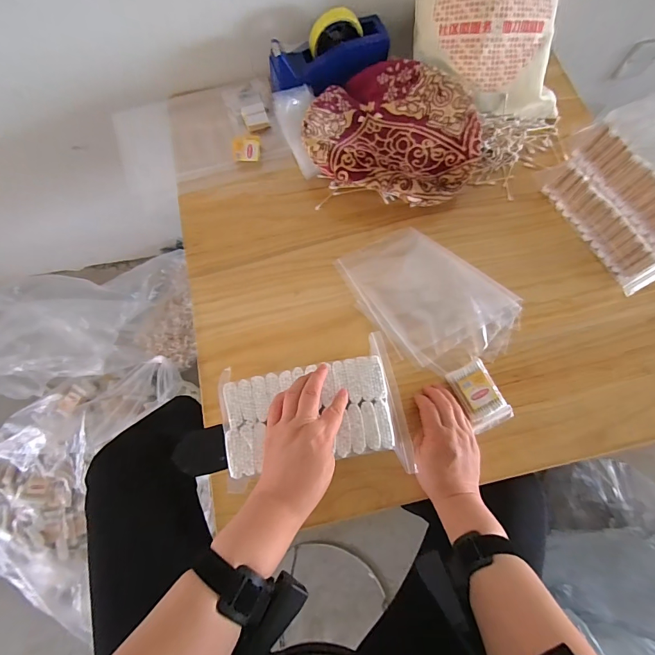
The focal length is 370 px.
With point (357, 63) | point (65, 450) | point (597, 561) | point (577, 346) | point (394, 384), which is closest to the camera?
point (394, 384)

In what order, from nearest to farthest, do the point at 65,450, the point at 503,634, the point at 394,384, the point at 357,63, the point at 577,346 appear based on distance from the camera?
the point at 503,634, the point at 394,384, the point at 577,346, the point at 357,63, the point at 65,450

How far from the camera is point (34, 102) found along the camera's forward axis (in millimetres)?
938

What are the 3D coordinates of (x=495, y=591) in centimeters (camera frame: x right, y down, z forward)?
(16.0, 25.1, 35.0)

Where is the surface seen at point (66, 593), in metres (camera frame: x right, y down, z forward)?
(-0.513, 0.521, 0.711)

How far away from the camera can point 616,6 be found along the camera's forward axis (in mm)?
713

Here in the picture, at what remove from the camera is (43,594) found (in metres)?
0.717

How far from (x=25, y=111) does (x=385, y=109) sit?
95.1cm

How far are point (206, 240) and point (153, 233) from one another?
694 millimetres

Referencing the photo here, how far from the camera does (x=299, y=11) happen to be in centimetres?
62.1

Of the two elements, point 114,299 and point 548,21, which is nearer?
point 548,21

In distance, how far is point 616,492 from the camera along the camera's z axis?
0.820 meters

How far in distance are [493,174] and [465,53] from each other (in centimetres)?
19.2

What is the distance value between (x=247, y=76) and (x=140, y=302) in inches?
21.11

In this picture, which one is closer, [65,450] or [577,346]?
[577,346]

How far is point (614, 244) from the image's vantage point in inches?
22.12

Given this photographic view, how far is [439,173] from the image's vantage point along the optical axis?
590mm

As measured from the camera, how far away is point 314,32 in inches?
23.62

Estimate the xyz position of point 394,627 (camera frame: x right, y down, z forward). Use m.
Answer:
(0.087, 0.395, 0.483)

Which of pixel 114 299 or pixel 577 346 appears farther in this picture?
pixel 114 299

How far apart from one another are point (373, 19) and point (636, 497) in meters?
1.117

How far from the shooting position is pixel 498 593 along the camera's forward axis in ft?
1.139

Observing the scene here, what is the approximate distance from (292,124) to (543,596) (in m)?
0.691
